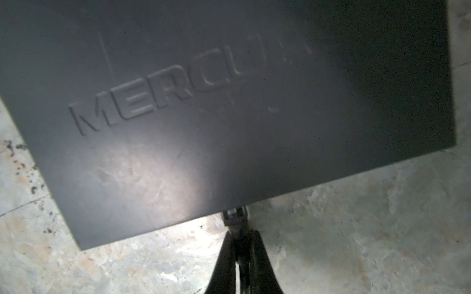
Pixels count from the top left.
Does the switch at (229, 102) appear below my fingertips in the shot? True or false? False.
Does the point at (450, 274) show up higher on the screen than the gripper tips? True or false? False.
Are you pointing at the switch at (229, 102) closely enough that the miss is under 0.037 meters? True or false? False.
